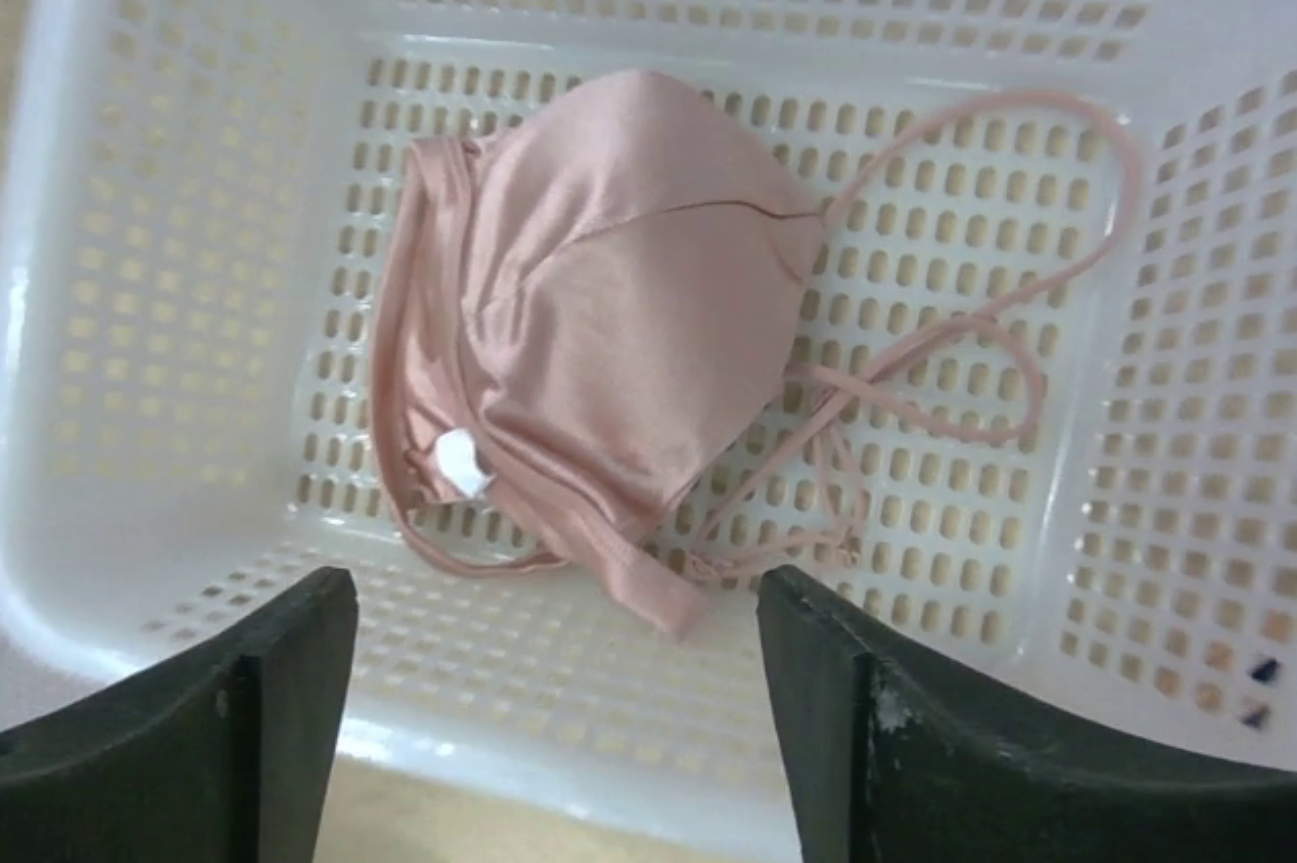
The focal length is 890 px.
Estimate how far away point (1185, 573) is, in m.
0.229
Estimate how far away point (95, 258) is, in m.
0.256
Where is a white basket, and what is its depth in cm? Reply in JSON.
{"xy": [1146, 559], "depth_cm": 24.3}
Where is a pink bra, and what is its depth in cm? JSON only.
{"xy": [610, 236], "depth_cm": 24.8}
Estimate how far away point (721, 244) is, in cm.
26.0
